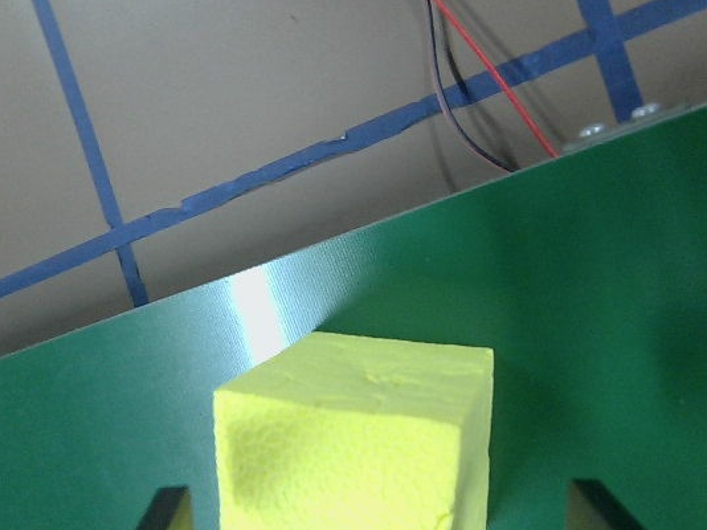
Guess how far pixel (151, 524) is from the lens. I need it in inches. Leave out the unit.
4.9

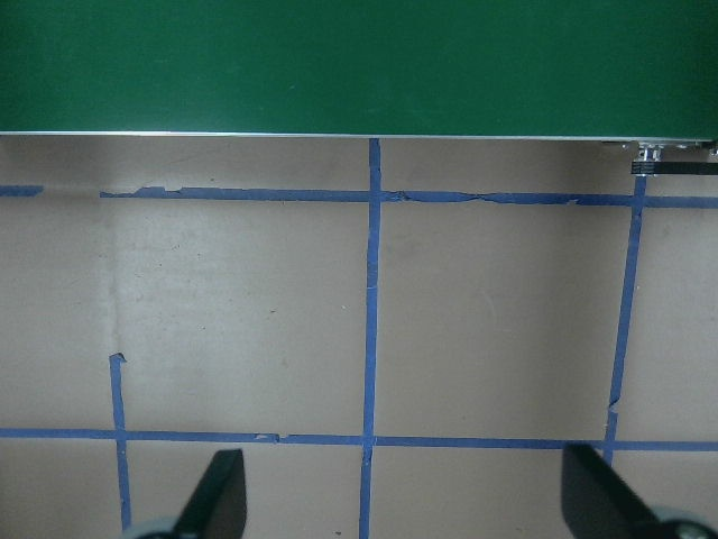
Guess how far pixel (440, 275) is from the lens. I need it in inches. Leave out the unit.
19.2

